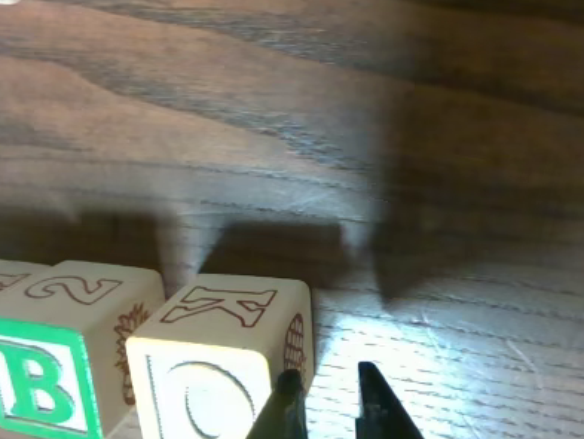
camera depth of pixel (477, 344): 0.105 meters
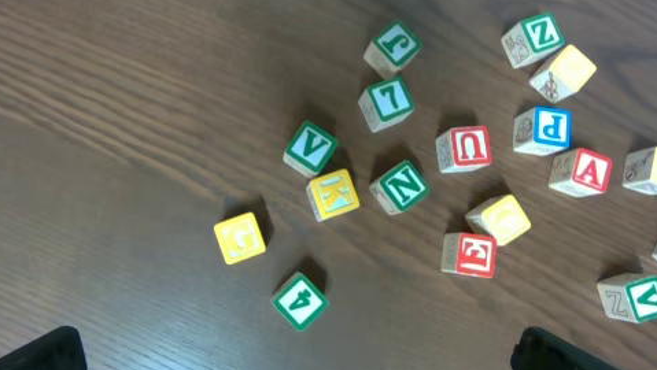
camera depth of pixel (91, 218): 0.328 meters
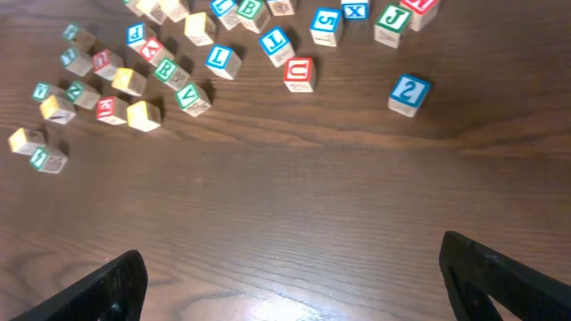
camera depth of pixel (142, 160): 0.413 meters
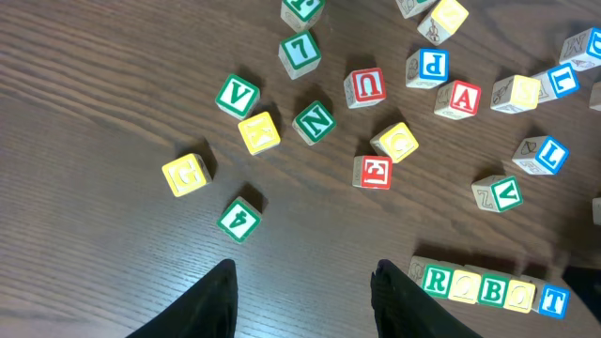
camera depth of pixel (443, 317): 0.062 meters
